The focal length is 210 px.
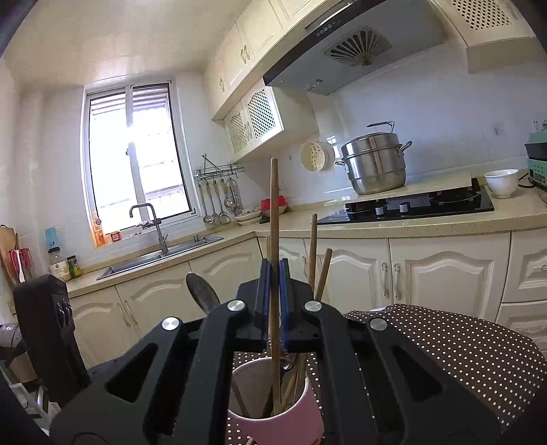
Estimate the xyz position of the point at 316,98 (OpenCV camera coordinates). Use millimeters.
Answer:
(296, -813, 1321)

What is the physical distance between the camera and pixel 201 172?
1648 millimetres

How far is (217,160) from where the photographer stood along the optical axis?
1.737 m

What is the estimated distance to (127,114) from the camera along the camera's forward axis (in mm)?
1359

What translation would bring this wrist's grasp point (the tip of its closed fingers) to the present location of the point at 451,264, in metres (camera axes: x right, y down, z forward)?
(0.512, 0.111, 0.306)

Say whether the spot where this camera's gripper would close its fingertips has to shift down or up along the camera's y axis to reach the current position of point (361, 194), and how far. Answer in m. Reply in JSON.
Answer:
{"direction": "up", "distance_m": 0.120}

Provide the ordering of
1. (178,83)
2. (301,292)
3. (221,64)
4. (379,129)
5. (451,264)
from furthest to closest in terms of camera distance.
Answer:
(178,83), (221,64), (379,129), (451,264), (301,292)

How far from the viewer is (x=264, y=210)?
1739mm

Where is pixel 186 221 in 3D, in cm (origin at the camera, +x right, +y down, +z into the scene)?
(-68.9, 6.4, 154.8)

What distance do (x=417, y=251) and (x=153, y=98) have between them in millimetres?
2206

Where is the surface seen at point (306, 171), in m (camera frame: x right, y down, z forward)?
(0.250, -0.321, 1.595)

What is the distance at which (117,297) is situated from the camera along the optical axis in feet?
2.491

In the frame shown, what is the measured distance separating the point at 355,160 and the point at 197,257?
907mm

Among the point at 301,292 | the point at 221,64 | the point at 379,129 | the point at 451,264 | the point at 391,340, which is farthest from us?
the point at 221,64

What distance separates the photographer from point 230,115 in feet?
5.455

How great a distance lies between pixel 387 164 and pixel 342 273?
496 mm

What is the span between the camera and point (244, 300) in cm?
8.8

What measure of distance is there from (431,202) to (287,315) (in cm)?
79.8

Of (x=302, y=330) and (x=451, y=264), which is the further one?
(x=451, y=264)

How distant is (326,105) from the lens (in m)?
1.276

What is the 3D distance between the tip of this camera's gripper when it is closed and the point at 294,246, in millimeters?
887

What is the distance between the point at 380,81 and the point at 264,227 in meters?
1.123

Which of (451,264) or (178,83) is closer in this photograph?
(451,264)

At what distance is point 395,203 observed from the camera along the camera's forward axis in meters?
0.717

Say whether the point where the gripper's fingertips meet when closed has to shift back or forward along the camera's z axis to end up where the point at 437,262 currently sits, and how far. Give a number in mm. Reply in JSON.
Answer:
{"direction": "forward", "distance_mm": 343}

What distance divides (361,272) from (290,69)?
944 mm

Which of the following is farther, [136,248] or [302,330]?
[136,248]
